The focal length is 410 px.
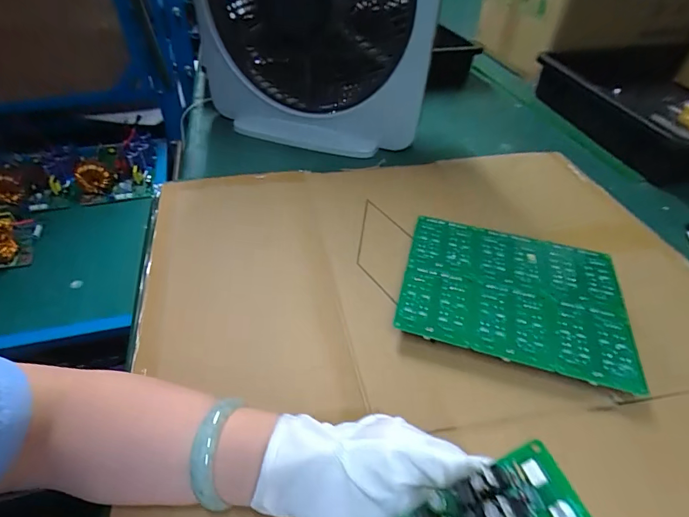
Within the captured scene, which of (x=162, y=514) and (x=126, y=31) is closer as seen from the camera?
(x=162, y=514)

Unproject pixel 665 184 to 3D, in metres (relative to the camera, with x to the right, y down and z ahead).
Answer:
(0.474, -0.110, 0.660)

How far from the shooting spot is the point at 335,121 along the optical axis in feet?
2.208

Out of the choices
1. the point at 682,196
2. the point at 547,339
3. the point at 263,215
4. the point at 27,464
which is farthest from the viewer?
the point at 682,196

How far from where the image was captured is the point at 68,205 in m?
0.728

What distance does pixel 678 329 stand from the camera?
443 mm

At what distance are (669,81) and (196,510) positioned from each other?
4.034 feet

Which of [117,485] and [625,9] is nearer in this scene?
[117,485]

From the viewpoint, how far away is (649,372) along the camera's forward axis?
1.321 feet

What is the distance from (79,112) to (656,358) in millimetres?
1120

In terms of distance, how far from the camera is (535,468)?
0.690 feet

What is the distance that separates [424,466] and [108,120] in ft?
3.265

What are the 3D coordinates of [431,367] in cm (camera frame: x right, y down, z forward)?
(8.0, 10.1, 39.2)

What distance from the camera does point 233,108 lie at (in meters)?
0.755

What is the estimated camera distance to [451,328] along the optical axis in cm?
39.5

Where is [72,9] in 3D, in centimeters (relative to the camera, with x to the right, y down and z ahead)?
(-49.1, -44.8, 70.2)

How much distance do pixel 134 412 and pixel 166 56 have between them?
733mm

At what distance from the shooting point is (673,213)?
60.9 centimetres

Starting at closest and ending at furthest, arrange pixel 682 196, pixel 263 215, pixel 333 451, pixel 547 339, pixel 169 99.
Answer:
1. pixel 333 451
2. pixel 547 339
3. pixel 263 215
4. pixel 682 196
5. pixel 169 99

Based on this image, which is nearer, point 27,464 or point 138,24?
point 27,464

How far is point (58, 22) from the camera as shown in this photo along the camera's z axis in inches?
29.08

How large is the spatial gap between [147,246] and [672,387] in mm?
543

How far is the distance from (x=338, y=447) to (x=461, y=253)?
290 mm
